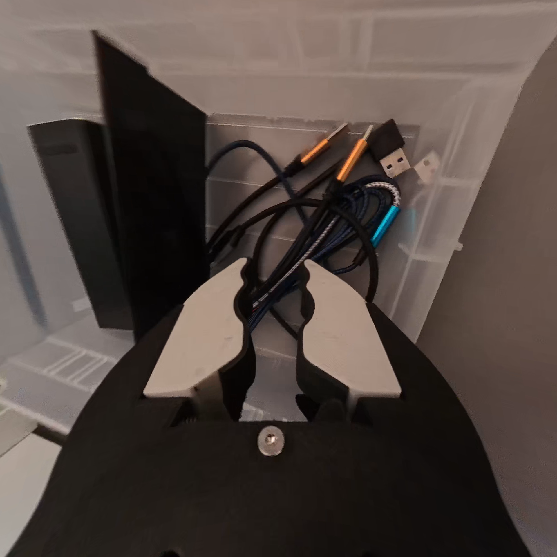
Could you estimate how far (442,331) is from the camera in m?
0.163

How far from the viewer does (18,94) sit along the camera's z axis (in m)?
0.192

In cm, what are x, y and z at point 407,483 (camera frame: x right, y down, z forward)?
(2.4, 3.9, 4.4)

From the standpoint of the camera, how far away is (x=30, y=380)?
0.173 metres

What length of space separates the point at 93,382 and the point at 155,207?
0.474 feet

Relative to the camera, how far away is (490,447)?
184 millimetres

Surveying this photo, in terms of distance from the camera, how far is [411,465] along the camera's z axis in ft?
0.152

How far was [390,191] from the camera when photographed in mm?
132

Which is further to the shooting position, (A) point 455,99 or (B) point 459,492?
(A) point 455,99

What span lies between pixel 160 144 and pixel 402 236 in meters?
0.139

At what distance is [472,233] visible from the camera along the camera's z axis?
0.453 ft

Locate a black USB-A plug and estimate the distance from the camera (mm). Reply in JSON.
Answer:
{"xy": [392, 150], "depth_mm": 128}

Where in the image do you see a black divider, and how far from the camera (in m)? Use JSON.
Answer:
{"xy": [150, 180], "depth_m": 0.123}

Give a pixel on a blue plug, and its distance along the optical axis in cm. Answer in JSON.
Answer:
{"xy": [385, 224], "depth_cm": 13.4}

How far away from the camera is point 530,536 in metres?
0.203

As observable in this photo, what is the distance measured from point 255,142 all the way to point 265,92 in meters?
0.034

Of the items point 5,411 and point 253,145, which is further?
point 5,411

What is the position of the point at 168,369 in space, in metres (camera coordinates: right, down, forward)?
(-0.032, 0.027, 0.069)

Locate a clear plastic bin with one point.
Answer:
(452, 211)

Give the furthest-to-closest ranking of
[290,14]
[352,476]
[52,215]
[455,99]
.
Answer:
1. [52,215]
2. [455,99]
3. [290,14]
4. [352,476]

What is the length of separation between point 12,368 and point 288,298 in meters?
0.219
